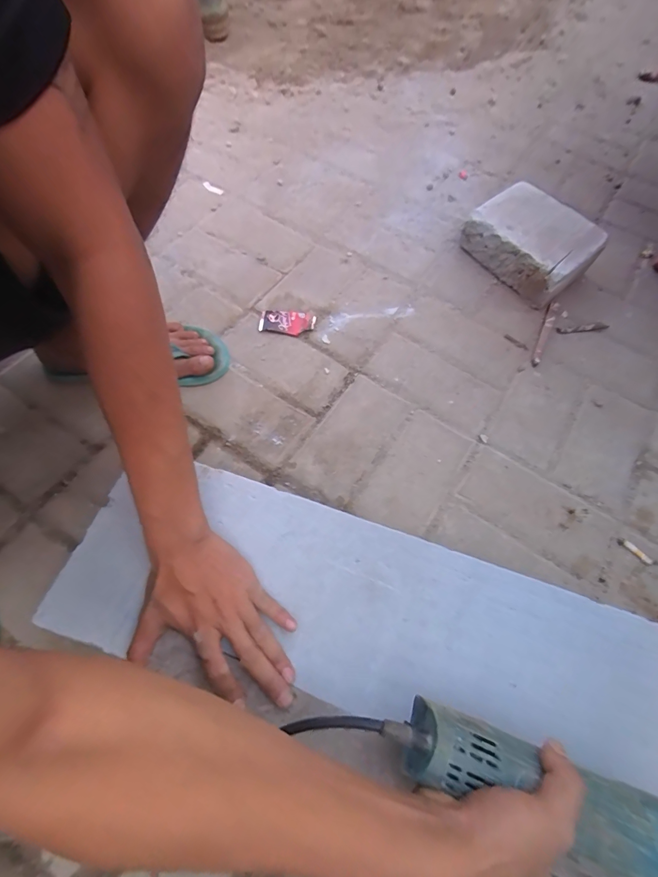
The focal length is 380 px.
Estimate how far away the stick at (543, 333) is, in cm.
63.5
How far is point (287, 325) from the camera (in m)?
0.606
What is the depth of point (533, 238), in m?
0.641
